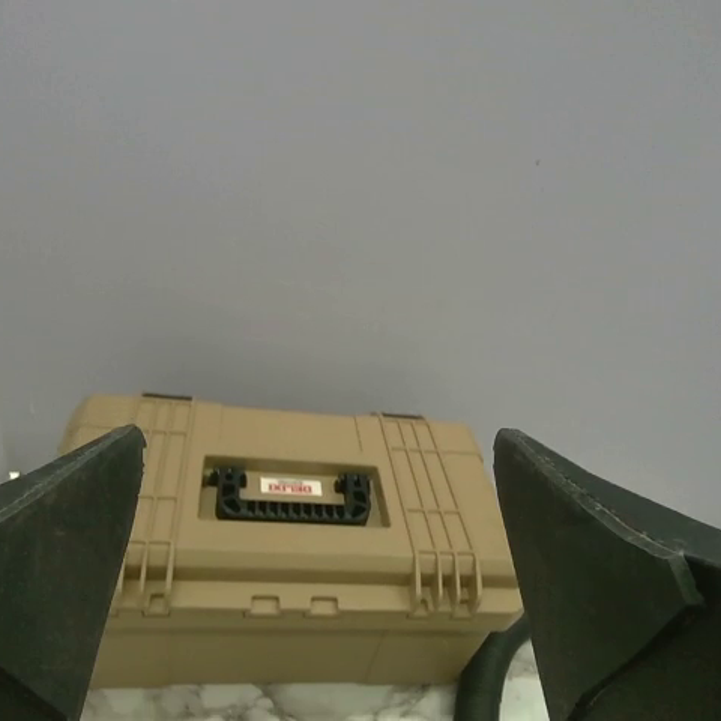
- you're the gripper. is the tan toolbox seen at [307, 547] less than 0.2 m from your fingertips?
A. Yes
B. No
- B
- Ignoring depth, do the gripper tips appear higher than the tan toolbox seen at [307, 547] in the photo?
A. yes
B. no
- A
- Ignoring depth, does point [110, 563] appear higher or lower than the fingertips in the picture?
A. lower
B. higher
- A
